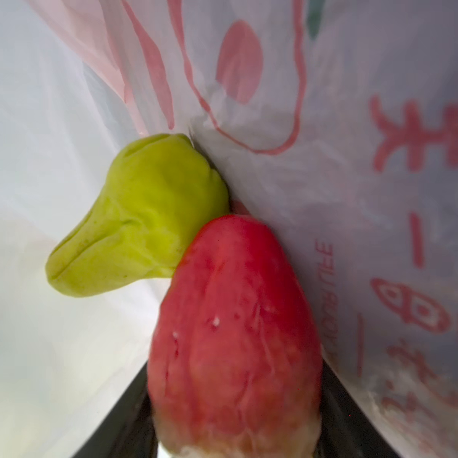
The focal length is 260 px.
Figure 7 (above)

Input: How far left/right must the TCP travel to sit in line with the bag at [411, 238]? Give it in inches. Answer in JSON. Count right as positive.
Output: {"right_in": 1.4}
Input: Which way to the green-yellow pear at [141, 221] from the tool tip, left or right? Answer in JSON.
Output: {"estimate": "left"}
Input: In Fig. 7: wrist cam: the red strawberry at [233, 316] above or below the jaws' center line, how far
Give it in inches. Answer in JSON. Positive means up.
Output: {"up_in": 1.4}
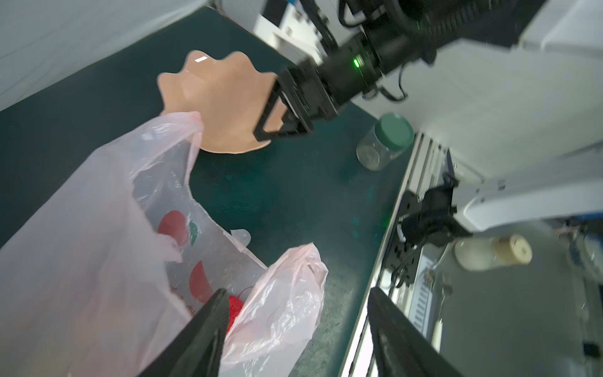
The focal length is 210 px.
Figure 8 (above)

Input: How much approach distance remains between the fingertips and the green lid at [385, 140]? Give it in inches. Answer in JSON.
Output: {"estimate_in": 14.1}
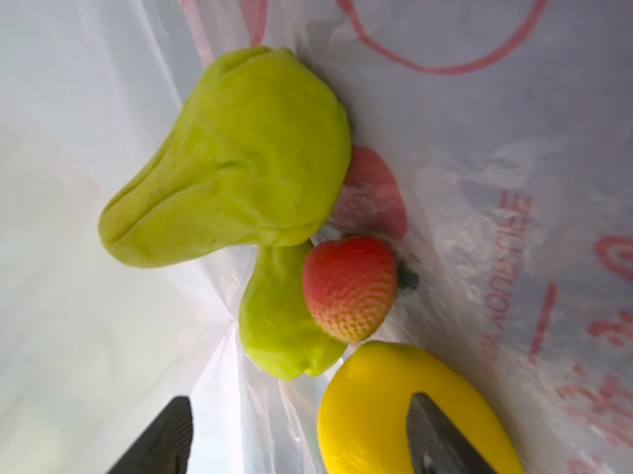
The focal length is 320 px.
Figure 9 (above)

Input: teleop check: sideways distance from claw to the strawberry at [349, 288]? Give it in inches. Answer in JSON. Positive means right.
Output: {"right_in": 0.9}
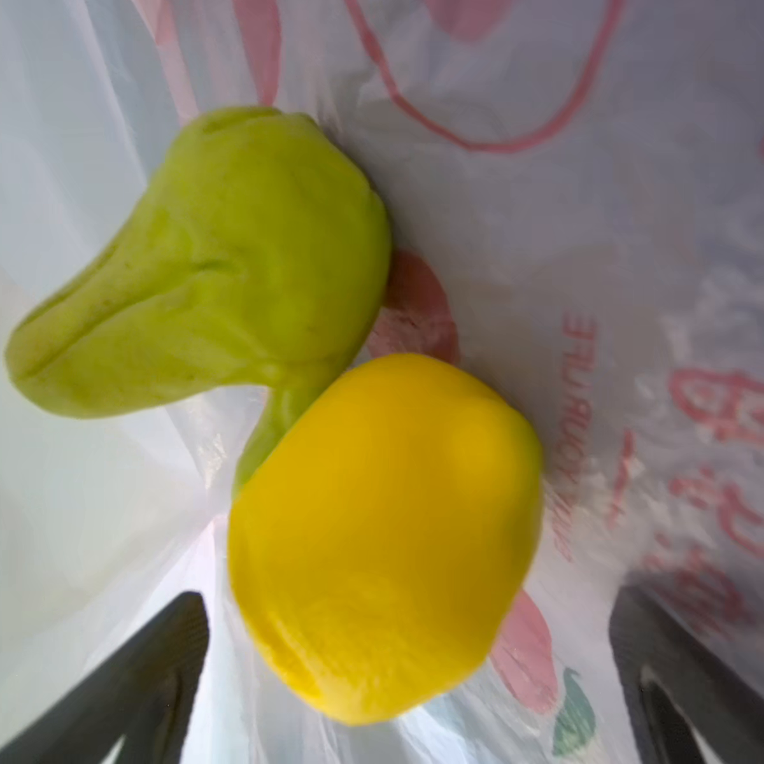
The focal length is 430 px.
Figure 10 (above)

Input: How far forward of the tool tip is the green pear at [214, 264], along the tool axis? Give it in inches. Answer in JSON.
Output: {"estimate_in": 1.1}
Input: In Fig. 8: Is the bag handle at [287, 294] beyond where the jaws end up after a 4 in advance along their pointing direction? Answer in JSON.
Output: {"estimate": false}
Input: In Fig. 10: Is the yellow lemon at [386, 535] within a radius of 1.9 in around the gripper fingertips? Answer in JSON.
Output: {"estimate": true}
